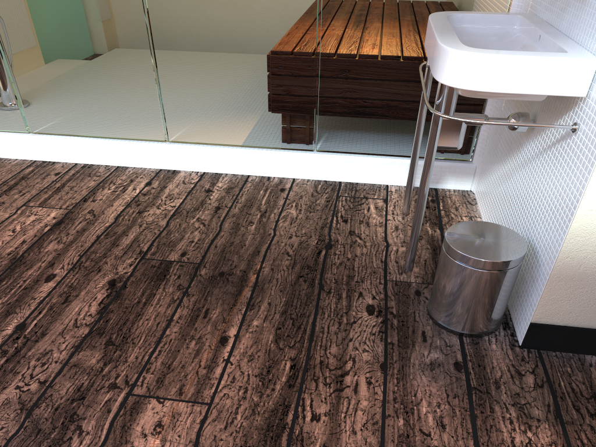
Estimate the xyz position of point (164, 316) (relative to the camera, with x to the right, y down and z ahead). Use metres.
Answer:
(-0.40, 0.22, 1.56)

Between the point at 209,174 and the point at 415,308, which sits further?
the point at 209,174

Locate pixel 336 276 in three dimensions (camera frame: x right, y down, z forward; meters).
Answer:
(0.13, 0.11, 1.74)

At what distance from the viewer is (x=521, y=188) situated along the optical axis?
160 cm

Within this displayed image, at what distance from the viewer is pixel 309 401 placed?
1304mm

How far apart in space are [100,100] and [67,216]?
595 millimetres

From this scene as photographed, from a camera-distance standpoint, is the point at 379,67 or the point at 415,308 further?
the point at 379,67

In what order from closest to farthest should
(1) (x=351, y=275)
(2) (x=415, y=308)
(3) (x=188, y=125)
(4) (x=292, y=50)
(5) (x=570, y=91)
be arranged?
(5) (x=570, y=91) → (2) (x=415, y=308) → (1) (x=351, y=275) → (4) (x=292, y=50) → (3) (x=188, y=125)

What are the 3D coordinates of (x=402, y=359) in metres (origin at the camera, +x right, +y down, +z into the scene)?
(0.29, 0.32, 1.42)

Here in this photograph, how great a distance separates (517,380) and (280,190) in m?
1.28

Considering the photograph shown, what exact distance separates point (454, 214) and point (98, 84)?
64.3 inches

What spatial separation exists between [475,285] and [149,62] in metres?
1.62

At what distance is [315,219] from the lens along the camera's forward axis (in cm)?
206

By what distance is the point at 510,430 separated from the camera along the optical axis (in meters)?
1.24

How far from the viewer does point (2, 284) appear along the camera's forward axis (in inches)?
66.3

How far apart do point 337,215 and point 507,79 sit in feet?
3.29

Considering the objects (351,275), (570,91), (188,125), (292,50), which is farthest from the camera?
(188,125)

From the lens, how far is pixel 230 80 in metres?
2.18

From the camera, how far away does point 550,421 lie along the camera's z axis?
126 centimetres

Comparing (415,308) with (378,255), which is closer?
(415,308)

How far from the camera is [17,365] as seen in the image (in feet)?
4.56

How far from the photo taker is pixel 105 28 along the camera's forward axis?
2127 mm

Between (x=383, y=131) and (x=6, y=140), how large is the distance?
1.79 m
